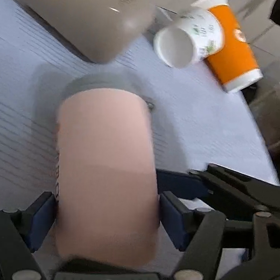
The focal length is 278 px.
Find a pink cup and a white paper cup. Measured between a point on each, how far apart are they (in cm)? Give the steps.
Pink cup: pixel (106, 171), depth ≈ 13.3 cm
White paper cup: pixel (191, 38), depth ≈ 27.6 cm
Difference in the image plane ≈ 15.2 cm
Depth difference = 27.6 - 13.3 = 14.3 cm
Total distance = √(difference in the image plane² + depth difference²) = √(15.2² + 14.3²) = 20.9 cm
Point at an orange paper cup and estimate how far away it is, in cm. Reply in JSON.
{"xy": [231, 49], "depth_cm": 33.7}
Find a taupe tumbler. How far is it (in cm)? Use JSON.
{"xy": [83, 12], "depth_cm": 20.0}
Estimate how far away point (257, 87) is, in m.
1.210
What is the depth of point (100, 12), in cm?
19.6
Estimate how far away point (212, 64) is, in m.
0.367
